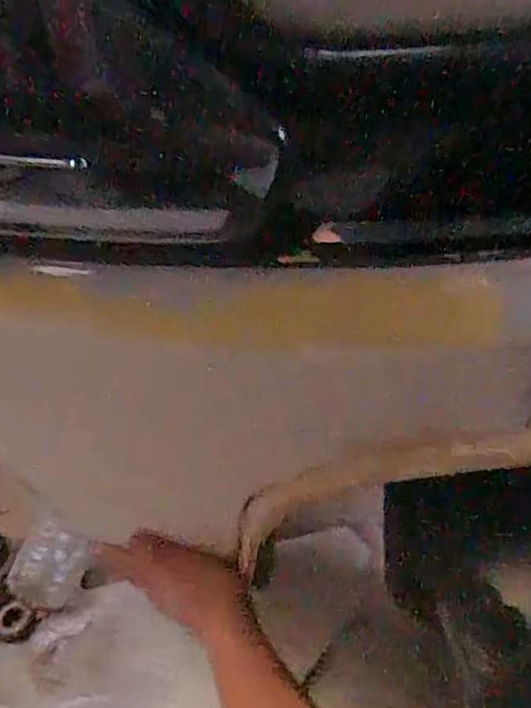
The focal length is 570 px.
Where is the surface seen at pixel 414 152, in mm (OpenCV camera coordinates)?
(62, -84, 232)

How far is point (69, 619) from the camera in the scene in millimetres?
857

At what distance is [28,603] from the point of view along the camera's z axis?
87.1 cm

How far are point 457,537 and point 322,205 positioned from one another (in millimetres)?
295

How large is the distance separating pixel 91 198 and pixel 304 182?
0.100 metres

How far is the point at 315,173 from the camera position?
246 millimetres

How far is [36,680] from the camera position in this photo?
0.800 m

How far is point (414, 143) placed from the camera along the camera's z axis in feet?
0.751

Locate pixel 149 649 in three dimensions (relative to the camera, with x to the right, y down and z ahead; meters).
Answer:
(-0.159, 0.406, 0.805)

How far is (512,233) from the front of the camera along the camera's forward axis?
0.831 feet

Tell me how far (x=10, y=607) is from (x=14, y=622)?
0.86 inches

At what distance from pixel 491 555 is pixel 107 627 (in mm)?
620

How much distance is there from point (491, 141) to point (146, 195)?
5.97 inches

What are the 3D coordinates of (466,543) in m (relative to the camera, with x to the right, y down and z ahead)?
(0.151, 0.141, 0.430)

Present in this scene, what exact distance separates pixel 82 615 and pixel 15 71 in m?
0.817

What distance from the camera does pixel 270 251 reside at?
0.276 m

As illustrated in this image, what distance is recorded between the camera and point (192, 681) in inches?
30.50

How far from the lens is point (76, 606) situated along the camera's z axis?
0.871m
